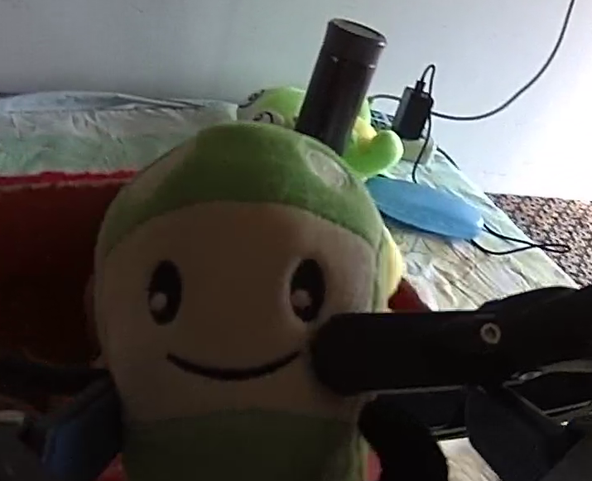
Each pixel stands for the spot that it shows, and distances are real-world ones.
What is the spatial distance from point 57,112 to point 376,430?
2.105ft

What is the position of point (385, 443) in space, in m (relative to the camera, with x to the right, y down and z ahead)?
(0.019, 0.044, 0.130)

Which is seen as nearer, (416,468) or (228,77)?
(416,468)

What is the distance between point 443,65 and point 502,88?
0.172 meters

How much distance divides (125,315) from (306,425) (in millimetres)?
45

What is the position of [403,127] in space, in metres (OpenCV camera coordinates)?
(0.152, -0.160, 0.860)

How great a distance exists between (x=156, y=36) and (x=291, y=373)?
0.710 m

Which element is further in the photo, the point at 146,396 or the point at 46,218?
the point at 46,218

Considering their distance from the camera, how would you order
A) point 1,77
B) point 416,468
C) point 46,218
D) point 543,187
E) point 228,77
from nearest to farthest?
point 416,468 → point 46,218 → point 1,77 → point 228,77 → point 543,187

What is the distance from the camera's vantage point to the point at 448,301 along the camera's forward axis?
621 millimetres

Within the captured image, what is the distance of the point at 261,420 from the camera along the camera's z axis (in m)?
0.125

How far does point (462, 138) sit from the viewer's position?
1.139 metres

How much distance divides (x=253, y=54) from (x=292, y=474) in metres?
0.772

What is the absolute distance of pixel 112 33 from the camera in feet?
2.363

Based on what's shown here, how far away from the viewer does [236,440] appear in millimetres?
125

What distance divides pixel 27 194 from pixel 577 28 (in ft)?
3.699

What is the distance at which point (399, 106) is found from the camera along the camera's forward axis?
2.860 ft

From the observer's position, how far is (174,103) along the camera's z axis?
0.779 m

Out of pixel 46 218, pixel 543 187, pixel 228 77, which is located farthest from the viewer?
pixel 543 187

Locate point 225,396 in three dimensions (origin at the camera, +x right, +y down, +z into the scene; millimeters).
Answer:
(-15, 32, 125)

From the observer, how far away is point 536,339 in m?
0.121

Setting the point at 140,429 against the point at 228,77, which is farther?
the point at 228,77

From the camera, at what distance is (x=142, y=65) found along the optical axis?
0.767 metres
